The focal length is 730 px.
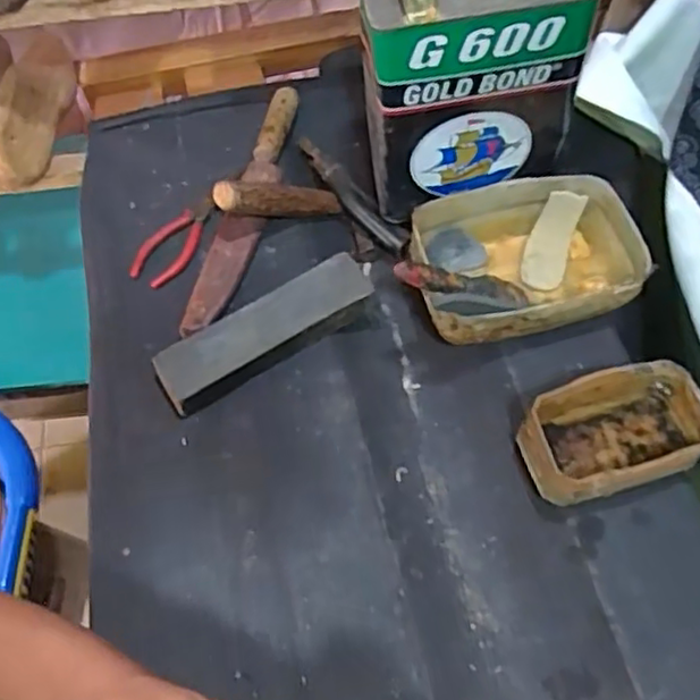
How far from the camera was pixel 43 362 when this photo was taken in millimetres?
928

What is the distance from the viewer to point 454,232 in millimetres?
659

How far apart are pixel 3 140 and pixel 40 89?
108mm

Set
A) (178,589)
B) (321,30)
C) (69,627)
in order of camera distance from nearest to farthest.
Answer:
(69,627) → (178,589) → (321,30)

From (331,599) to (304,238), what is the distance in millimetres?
345

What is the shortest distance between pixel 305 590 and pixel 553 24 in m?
0.445

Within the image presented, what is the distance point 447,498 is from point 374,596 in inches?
4.37

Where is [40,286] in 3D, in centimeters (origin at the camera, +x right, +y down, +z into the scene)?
(-43.6, -9.0, 98.8)

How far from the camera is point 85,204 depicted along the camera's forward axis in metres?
0.718

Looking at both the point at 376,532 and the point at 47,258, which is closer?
the point at 376,532

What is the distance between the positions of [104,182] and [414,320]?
0.349 m

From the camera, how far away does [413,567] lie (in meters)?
0.578

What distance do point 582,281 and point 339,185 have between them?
0.254 metres

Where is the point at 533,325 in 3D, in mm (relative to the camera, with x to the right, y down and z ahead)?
(146, -22, 597)

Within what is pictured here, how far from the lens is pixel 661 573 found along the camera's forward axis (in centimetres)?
55.5

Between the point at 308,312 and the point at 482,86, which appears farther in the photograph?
the point at 308,312

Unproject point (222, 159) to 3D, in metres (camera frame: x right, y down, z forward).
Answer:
(-0.135, -0.202, 0.745)

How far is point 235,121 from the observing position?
769mm

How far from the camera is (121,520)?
567mm

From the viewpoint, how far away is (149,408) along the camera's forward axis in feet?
2.009

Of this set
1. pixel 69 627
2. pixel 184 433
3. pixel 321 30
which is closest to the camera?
pixel 69 627

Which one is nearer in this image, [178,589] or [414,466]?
[178,589]

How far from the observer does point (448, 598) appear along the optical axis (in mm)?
583
